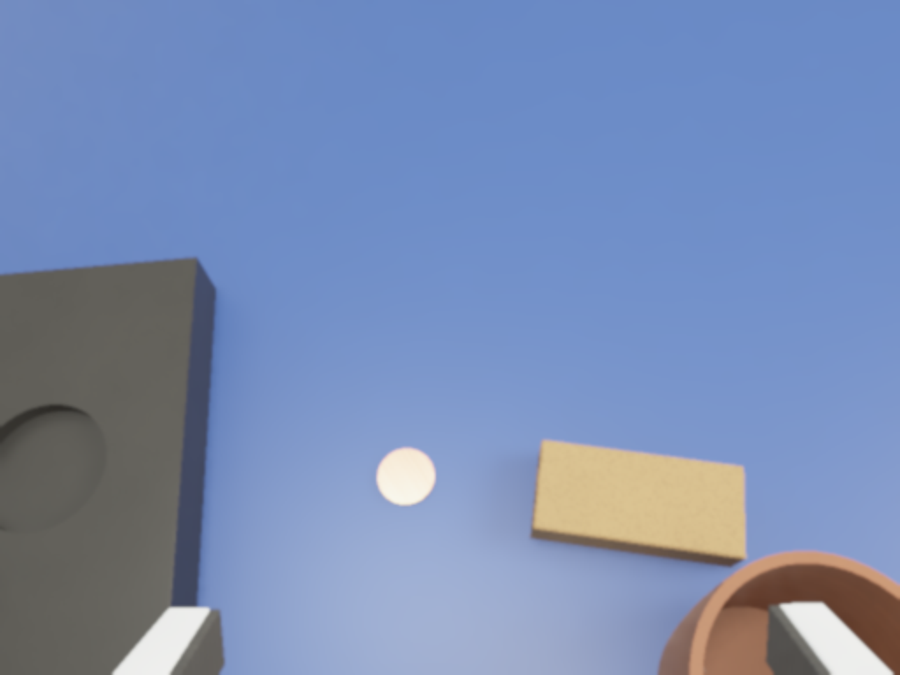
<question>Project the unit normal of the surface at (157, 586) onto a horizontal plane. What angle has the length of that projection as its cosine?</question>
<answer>about 90°</answer>
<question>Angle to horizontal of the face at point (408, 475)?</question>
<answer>about 0°</answer>
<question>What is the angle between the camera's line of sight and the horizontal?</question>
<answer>about 64°</answer>
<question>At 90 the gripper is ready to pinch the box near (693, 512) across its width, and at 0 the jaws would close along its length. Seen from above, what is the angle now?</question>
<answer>about 9°</answer>
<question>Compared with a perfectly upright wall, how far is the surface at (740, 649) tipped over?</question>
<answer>about 90°</answer>
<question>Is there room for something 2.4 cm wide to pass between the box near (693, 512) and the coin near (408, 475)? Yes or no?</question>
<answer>yes</answer>
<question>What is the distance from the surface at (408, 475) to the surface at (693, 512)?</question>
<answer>about 12.1 cm</answer>
